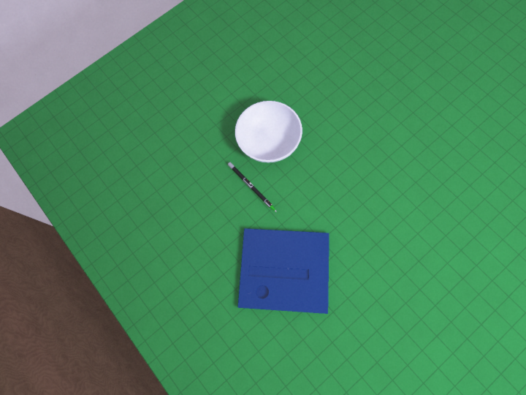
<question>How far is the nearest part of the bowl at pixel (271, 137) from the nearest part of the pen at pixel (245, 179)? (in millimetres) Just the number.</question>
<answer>36</answer>
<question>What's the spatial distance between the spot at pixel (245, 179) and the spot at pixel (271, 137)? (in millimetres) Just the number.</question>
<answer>106</answer>
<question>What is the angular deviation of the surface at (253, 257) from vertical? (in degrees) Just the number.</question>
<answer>90</answer>
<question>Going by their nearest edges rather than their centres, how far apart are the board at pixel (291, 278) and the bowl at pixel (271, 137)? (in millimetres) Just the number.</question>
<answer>130</answer>
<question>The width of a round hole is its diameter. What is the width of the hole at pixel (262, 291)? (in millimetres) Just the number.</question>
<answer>23</answer>
